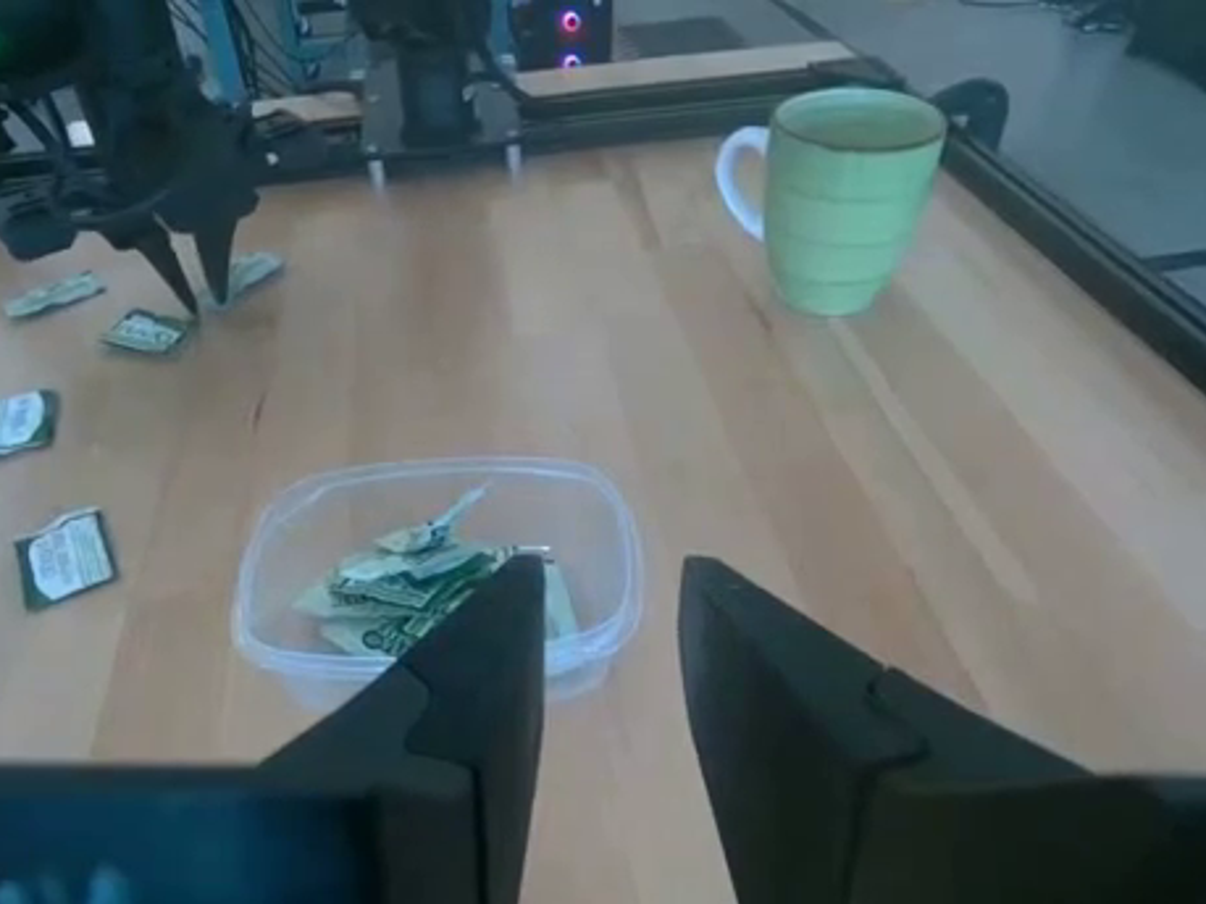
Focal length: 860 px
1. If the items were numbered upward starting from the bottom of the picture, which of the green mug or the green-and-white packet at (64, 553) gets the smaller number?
the green-and-white packet
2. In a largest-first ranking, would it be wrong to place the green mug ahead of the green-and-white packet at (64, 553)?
no
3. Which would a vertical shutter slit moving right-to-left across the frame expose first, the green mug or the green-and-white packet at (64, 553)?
the green mug
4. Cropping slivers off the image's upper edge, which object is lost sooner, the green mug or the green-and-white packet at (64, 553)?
the green mug
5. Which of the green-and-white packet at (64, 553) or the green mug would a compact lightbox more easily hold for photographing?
the green-and-white packet
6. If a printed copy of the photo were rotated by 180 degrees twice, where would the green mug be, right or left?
right
